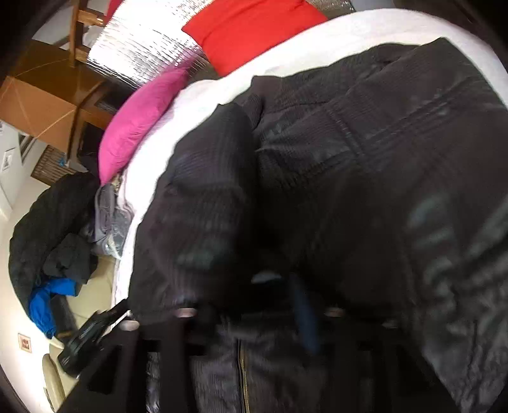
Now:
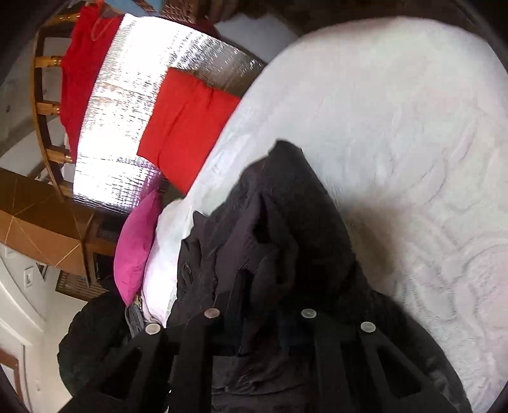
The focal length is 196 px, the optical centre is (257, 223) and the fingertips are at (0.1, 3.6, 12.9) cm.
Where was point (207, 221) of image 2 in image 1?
[285, 80]
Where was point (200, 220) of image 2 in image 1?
[269, 80]
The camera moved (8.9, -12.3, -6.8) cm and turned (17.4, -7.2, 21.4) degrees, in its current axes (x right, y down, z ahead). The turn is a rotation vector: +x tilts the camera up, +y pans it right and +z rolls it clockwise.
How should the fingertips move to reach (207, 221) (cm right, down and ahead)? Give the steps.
Match in image 1: (285, 80)
Lens distortion: too large to triangulate
Depth ~ 32.0 cm
Right of the camera ~ -8.4 cm
Down from the camera ~ -0.4 cm
From the fingertips = (right, down, depth) - fingertips = (-8.4, -0.4, 32.0) - (0.1, 3.6, 12.9) = (-8.5, -4.0, 19.1) cm
Would the fingertips close on that exact spot? no
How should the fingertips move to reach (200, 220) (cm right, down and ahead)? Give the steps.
Match in image 1: (269, 80)
Lens distortion: too large to triangulate
Depth ~ 35.0 cm
Right of the camera ~ -10.5 cm
Down from the camera ~ -0.6 cm
From the fingertips = (right, down, depth) - fingertips = (-10.5, -0.6, 35.0) - (0.1, 3.6, 12.9) = (-10.6, -4.2, 22.1) cm
Would the fingertips close on that exact spot? no
